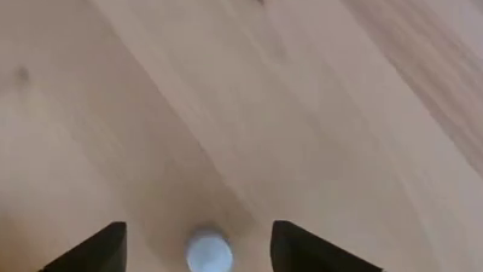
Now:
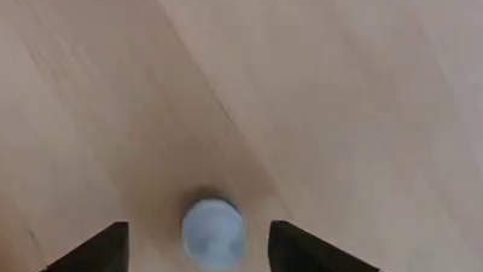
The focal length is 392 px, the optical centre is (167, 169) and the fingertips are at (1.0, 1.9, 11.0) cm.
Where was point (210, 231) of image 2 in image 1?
[205, 253]
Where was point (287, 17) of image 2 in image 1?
[249, 90]
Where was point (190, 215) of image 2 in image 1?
[190, 245]
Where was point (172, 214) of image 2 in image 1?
[177, 245]
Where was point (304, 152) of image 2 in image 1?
[274, 192]
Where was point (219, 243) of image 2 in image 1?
[212, 262]
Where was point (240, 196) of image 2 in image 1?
[228, 228]
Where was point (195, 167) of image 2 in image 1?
[192, 207]
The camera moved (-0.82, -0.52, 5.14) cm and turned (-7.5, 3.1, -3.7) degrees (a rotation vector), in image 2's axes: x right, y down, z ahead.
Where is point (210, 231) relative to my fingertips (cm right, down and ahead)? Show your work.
Match in image 1: (205, 253)
Lens distortion: small
Corrected for the turn = (205, 253) rotated by (7.5, -3.1, 3.7) degrees = (179, 202)
Parallax in x = 179 − 210 = -31 px
Pixels from centre = 179 − 167 = 12 px
Depth = (focal length × move right − pixels from centre × move ahead) / parallax = (392 × (-0.82) − 12 × 5.14) / (-31) = (-321.44 − 61.68) / (-31) = -383.12 / (-31) = 12.4 cm
Right of the camera = (x − centre x) × depth / focal length = (210 − 167) × 12.4 / 392 = 1.4 cm
Down from the camera = (y − centre y) × depth / focal length = (231 − 169) × 12.4 / 392 = 2.0 cm
From the fingertips = (right, down, depth) − fingertips = (1.4, 2.0, 12.4) − (1.0, 1.9, 11.0) = (0.4, 0.1, 1.4) cm
Between the fingers? maybe
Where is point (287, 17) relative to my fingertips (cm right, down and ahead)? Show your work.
Match in image 1: (249, 90)
Lens distortion: small
Corrected for the turn = (249, 90) rotated by (7.5, -3.1, 3.7) degrees = (236, 41)
Parallax in x = 236 − 287 = -51 px
Pixels from centre = 236 − 167 = 69 px
Depth = (focal length × move right − pixels from centre × move ahead) / parallax = (392 × (-0.82) − 69 × 5.14) / (-51) = (-321.44 − 354.66) / (-51) = -676.1 / (-51) = 13.3 cm
Right of the camera = (x − centre x) × depth / focal length = (287 − 167) × 13.3 / 392 = 4.1 cm
Down from the camera = (y − centre y) × depth / focal length = (17 − 169) × 13.3 / 392 = -5.2 cm
From the fingertips = (right, down, depth) − fingertips = (4.1, -5.2, 13.3) − (1.0, 1.9, 11.0) = (3.1, -7.1, 2.3) cm
Between the fingers? no
